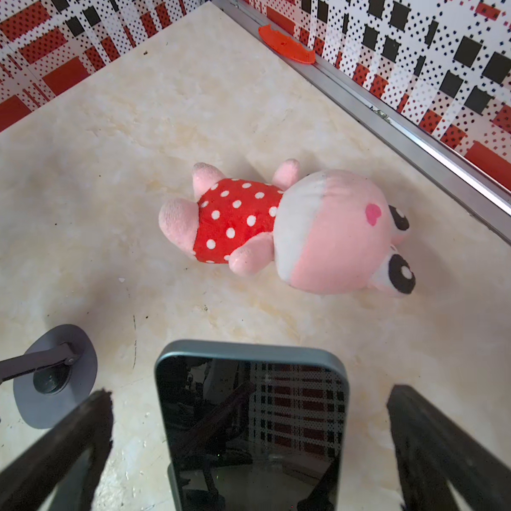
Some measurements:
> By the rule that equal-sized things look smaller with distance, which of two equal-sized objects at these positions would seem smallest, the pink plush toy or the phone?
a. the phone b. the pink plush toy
b
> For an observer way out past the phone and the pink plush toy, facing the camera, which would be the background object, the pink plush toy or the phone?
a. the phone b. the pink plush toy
a
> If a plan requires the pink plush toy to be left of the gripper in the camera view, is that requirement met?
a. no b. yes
a
